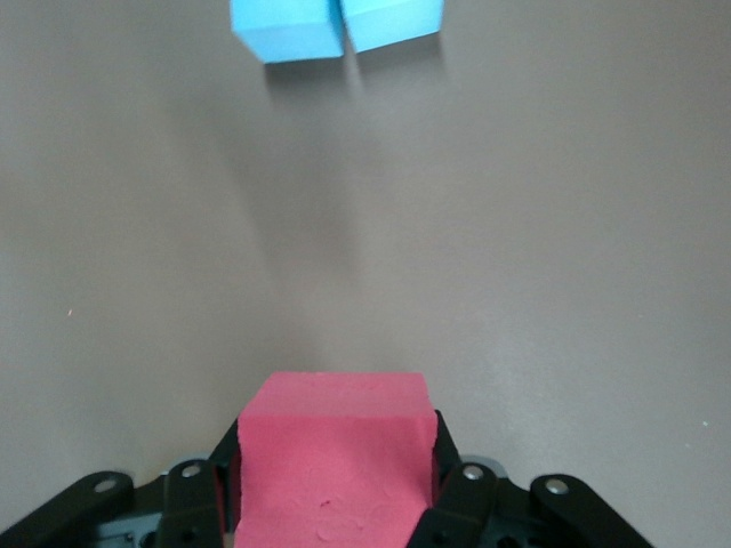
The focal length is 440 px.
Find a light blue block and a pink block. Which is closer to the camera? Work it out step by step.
Light blue block: at (282, 31), depth: about 27.6 cm
Pink block: at (338, 444), depth: about 13.1 cm
Compare the depths: 13.1 < 27.6
Answer: pink block
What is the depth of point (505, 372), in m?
0.349
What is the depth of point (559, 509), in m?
0.098
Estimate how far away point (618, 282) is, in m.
0.330
